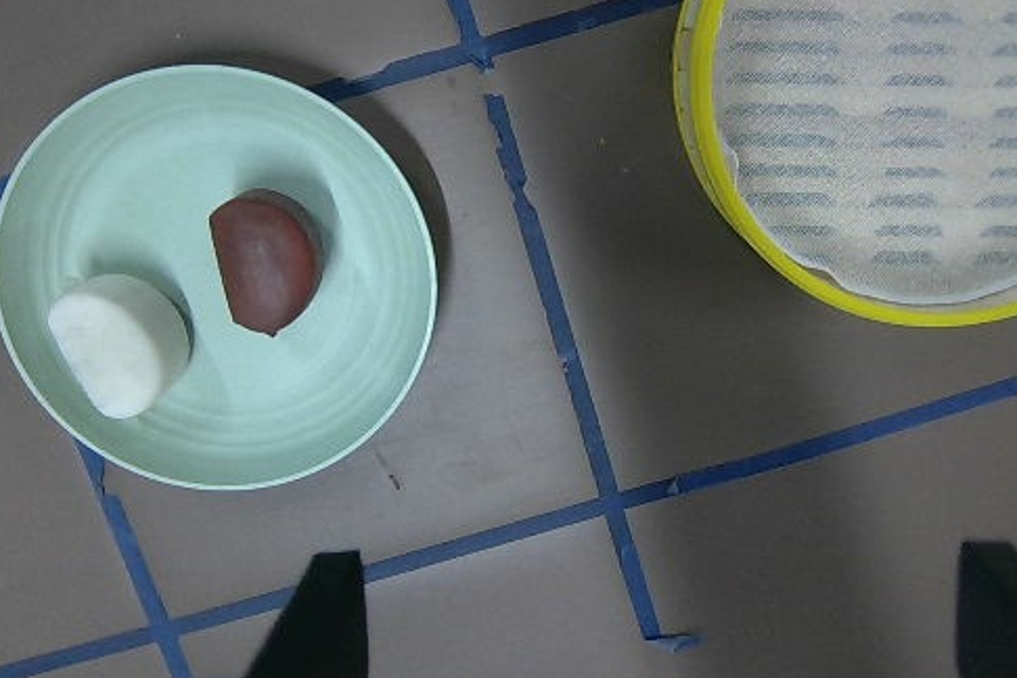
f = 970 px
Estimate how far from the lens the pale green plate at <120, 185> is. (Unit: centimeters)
It's 45.3 cm away.

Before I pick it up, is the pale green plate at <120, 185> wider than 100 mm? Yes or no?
Yes.

